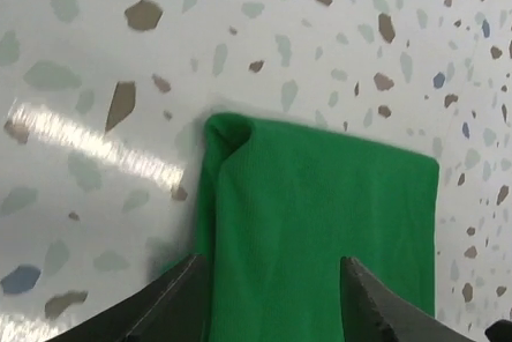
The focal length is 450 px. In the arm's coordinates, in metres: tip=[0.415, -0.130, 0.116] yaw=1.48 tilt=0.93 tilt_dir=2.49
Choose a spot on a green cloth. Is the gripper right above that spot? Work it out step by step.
Green cloth: pixel (295, 198)
Spot straight below the gripper: (157, 221)
Gap right in the image ~ 0.082 m
Gap up in the image ~ 0.008 m
Image right, in the arm's axes = (cos(yaw), sin(yaw)) = (cos(1.48), sin(1.48)) = (0.091, 0.996)
Image up, in the arm's axes = (-sin(yaw), cos(yaw)) = (-0.996, 0.091)
Move = gap right * image right + gap up * image up = 0.082 * (0.091, 0.996) + 0.008 * (-0.996, 0.091) = (-0.001, 0.082) m
New position = tip + move = (0.415, -0.130) + (-0.001, 0.082) = (0.414, -0.048) m
Distance to move = sqrt((-0.001)**2 + 0.082**2) = 0.082 m
Lined up (within 0.02 m)? 0.082 >= 0.02, so no
